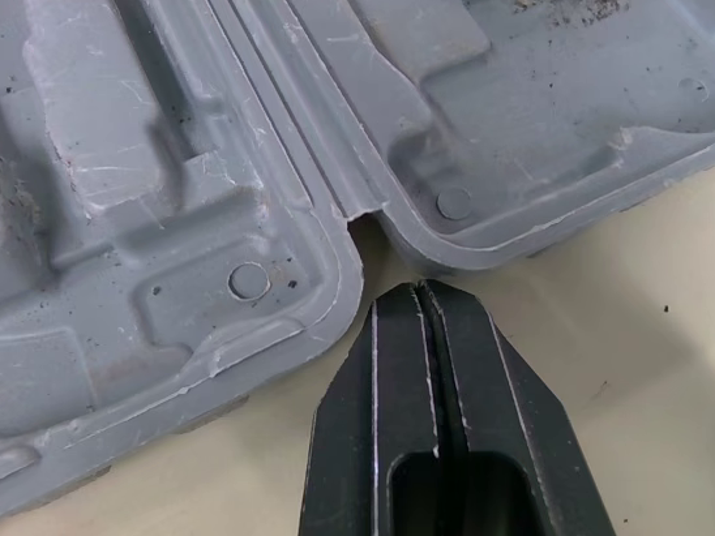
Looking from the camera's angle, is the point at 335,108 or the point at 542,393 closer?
the point at 542,393

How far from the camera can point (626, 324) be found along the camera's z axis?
111 mm

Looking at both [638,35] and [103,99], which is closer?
[103,99]

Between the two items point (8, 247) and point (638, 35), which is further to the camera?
point (638, 35)

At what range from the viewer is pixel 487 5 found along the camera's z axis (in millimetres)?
125

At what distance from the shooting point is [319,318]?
0.082m

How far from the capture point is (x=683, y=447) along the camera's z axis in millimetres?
103

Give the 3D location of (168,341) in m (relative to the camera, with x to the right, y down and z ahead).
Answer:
(-0.035, 0.014, 0.095)

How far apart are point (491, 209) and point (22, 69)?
10.7 cm

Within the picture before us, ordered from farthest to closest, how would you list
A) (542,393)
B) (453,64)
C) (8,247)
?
(453,64)
(8,247)
(542,393)

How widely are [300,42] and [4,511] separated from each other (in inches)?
3.57

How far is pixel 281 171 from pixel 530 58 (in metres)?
0.071

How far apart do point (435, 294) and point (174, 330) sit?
0.049m

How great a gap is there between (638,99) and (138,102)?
0.111 metres

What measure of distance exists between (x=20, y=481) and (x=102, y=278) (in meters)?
0.038

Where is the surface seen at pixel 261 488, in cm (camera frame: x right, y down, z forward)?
(-1.7, 4.0, 9.1)

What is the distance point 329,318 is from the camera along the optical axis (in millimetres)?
82

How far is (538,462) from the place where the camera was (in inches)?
2.18

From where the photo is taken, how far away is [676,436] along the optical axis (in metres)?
0.104

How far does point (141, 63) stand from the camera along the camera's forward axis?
0.365 ft

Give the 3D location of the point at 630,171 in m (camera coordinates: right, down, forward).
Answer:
(0.053, -0.019, 0.097)

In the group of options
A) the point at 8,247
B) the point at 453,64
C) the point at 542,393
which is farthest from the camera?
the point at 453,64

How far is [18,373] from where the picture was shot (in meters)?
0.091
